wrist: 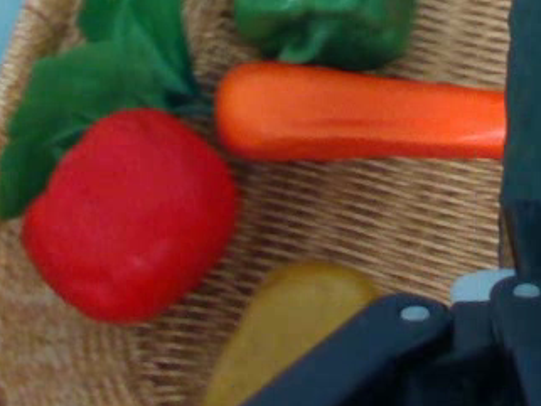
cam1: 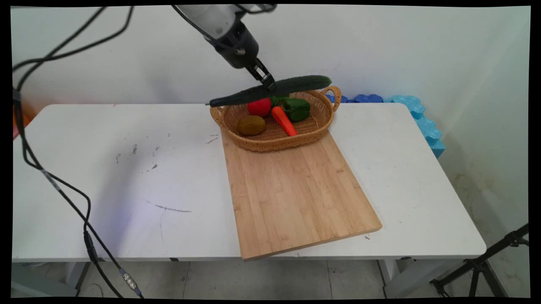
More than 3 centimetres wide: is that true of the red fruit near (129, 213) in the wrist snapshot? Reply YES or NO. YES
